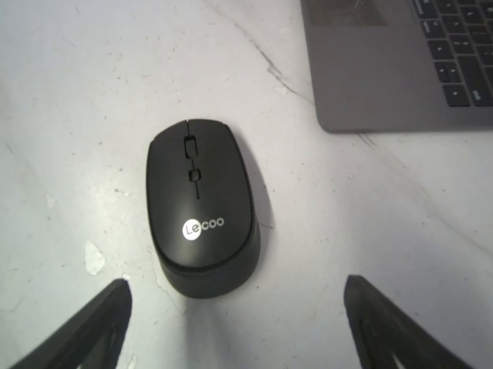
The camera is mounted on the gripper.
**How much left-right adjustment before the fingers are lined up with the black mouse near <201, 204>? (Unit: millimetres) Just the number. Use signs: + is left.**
18

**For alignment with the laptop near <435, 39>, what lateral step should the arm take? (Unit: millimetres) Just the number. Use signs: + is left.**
-158

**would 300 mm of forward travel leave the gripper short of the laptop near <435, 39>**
nope

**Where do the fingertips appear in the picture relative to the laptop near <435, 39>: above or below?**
below

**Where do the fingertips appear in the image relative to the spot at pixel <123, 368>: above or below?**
above

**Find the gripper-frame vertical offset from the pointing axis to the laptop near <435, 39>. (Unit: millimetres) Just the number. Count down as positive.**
-86

